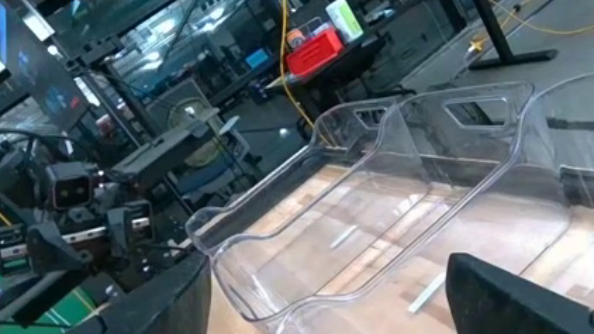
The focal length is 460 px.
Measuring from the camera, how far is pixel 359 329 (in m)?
0.374

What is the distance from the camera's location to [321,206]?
2.124 ft

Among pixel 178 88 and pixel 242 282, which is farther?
pixel 178 88

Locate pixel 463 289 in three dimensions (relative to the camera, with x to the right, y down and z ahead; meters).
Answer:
(0.036, 0.026, 0.097)

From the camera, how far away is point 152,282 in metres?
0.088

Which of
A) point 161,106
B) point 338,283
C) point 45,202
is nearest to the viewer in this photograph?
point 338,283

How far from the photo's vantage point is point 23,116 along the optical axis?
307.8 cm

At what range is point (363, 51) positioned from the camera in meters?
1.797

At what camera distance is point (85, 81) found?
1.280m

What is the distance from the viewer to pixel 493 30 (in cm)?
189.6

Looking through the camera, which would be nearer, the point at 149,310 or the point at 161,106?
the point at 149,310

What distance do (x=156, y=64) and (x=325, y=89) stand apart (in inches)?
62.38

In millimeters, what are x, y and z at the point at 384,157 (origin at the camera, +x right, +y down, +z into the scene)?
(113, -12, 592)

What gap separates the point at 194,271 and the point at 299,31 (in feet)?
5.740

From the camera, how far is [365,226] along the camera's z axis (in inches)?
20.57

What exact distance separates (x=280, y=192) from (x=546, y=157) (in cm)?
49.2

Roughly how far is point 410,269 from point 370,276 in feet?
0.134

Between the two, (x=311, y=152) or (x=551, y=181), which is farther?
(x=311, y=152)

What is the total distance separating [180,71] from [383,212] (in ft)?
9.220

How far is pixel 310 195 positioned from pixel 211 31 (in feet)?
8.770

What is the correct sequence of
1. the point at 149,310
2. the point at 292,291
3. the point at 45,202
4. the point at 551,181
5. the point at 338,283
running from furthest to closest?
the point at 45,202 > the point at 292,291 > the point at 338,283 > the point at 551,181 > the point at 149,310

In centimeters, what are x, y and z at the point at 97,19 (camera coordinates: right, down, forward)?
(-129.9, -96.0, 301.6)

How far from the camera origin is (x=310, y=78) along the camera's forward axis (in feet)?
5.695
